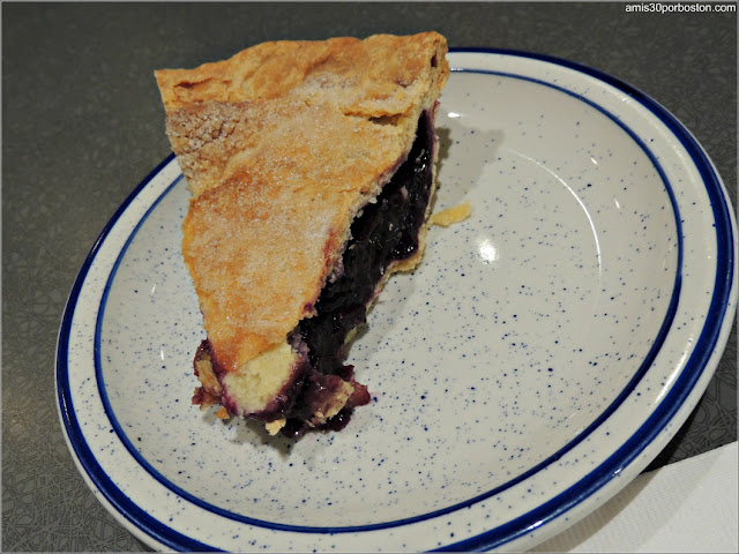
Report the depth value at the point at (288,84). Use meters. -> Approximately 0.333 m
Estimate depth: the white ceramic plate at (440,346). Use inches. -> Approximately 12.3 in
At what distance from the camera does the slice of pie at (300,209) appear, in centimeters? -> Approximately 30.4 cm
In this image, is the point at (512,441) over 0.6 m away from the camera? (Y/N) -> N
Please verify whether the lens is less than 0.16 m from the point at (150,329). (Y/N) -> N
